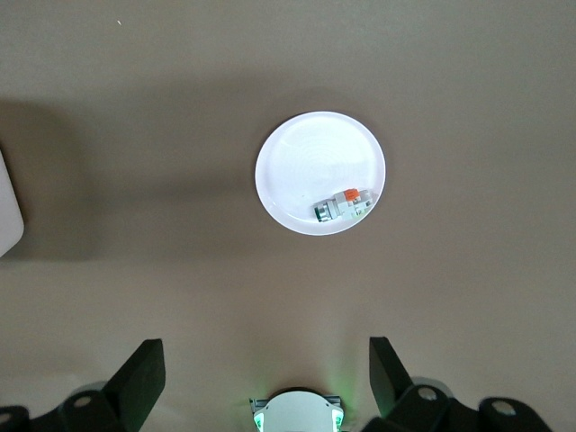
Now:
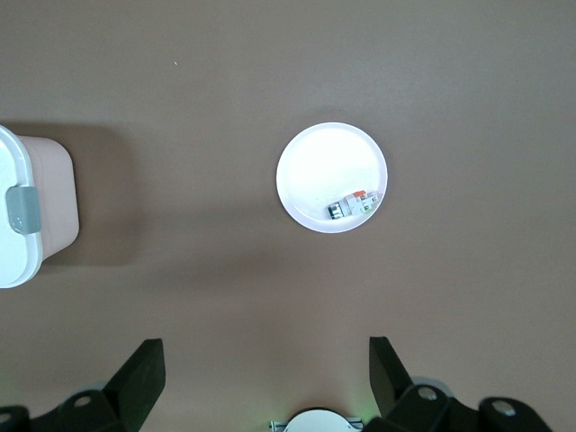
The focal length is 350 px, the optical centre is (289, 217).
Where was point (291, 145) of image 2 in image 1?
[273, 136]
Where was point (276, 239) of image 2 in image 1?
[255, 237]
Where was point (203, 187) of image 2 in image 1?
[168, 179]
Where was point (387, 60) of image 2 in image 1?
[399, 30]
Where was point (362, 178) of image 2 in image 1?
[355, 174]
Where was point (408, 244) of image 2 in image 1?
[400, 244]
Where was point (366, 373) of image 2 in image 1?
[346, 358]
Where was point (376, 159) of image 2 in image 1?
[373, 154]
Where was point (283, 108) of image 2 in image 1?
[264, 87]
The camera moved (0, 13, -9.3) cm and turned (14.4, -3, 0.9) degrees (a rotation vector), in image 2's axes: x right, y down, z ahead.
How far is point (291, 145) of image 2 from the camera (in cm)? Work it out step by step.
Same point in image 1: (273, 136)
Lens distortion: small
With the camera's turn undone = (273, 136) rotated by (-14.4, 3, -0.9) degrees = (291, 226)
Disparity in y = 226 − 145 = 81 px
Pixels from centre = 226 − 217 = 9 px
Depth = (focal length × move down − pixels from centre × move ahead) / disparity = (350 × 13 − 9 × (-9.3)) / 81 = (4550 − (-83.7)) / 81 = 4633.7 / 81 = 57.2 cm
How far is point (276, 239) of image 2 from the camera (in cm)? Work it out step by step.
Same point in image 1: (255, 237)
Lens distortion: small
With the camera's turn undone = (255, 237) rotated by (-14.4, 3, -0.9) degrees = (273, 329)
Disparity in y = 329 − 239 = 90 px
Pixels from centre = 329 − 217 = 112 px
Depth = (focal length × move down − pixels from centre × move ahead) / disparity = (350 × 13 − 112 × (-9.3)) / 90 = (4550 − (-1041.6)) / 90 = 5591.6 / 90 = 62.1 cm
